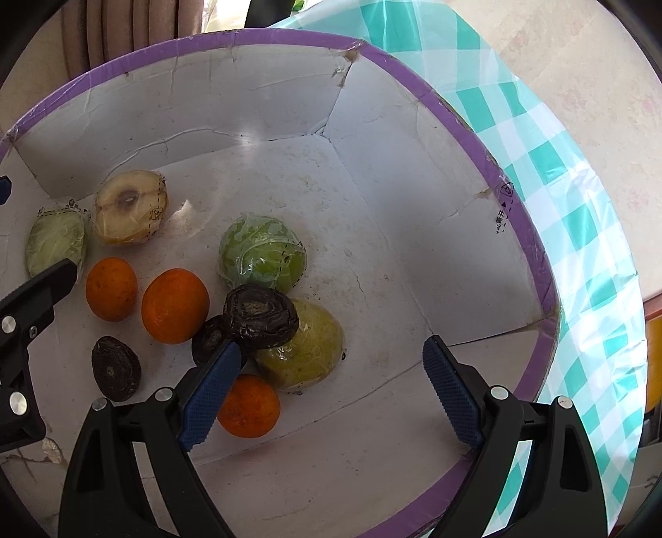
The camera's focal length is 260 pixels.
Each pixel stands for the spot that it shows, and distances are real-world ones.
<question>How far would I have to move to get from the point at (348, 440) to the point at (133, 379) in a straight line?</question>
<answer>About 13.4 centimeters</answer>
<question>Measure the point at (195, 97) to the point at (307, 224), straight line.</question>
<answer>About 14.5 centimeters</answer>
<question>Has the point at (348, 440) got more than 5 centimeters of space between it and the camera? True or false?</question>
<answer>True</answer>
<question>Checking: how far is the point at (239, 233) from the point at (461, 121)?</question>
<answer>About 16.2 centimeters</answer>
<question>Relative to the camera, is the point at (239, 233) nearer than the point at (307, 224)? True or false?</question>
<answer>True</answer>
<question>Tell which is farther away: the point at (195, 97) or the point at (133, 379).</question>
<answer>The point at (195, 97)</answer>
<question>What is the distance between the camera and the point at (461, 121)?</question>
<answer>About 13.0 centimeters</answer>
